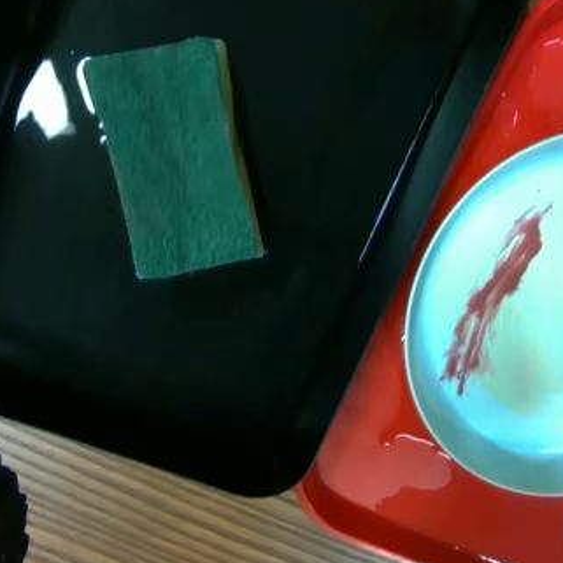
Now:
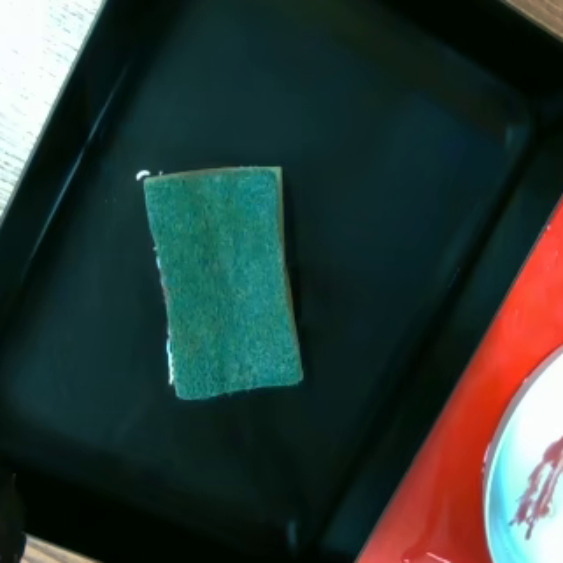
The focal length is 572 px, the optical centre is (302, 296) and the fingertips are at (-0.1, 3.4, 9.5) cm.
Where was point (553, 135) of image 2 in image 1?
out of view
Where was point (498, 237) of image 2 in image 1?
[450, 103]
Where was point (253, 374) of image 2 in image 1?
[211, 250]
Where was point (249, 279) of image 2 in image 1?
[198, 154]
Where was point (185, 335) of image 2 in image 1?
[139, 216]
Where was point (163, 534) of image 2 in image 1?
[145, 420]
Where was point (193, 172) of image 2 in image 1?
[133, 50]
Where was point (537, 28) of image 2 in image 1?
out of view
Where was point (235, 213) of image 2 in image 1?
[179, 87]
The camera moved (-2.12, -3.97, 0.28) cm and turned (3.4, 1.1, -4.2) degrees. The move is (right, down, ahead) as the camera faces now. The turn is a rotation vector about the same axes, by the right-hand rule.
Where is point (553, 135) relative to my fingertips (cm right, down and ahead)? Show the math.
In image 1: out of view, so can't triangulate
Depth ~ 25.0 cm
Right of the camera = (x - centre x) * depth / focal length = (553 - 302) * 25.0 / 572 = 11.0 cm
Down from the camera = (y - centre y) * depth / focal length = (135 - 296) * 25.0 / 572 = -7.0 cm
Offset = (right, down, depth) - fingertips = (11.0, -7.0, 25.0) - (-0.1, 3.4, 9.5) = (11.1, -10.4, 15.5) cm
Would the fingertips close on that exact spot? no
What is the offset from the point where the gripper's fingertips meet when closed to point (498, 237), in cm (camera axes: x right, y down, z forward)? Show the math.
In image 1: (450, 103)
Lens distortion: small
Corrected for the turn = (450, 103) rotated by (-3.4, -1.1, 4.2) degrees = (448, 152)
Disparity in y = 152 - 237 = -85 px
Pixels from centre = 152 - 296 = -144 px
Depth = (focal length * move down - pixels from centre * move ahead) / disparity = (572 * (-3.97) - (-144) * 0.28) / (-85) = (-2270.84 - (-40.32)) / (-85) = -2230.52 / (-85) = 26.2 cm
Right of the camera = (x - centre x) * depth / focal length = (498 - 302) * 26.2 / 572 = 9.0 cm
Down from the camera = (y - centre y) * depth / focal length = (237 - 296) * 26.2 / 572 = -2.7 cm
Offset = (right, down, depth) - fingertips = (9.0, -2.7, 26.2) - (-0.1, 3.4, 9.5) = (9.1, -6.1, 16.7) cm
Would the fingertips close on that exact spot? no
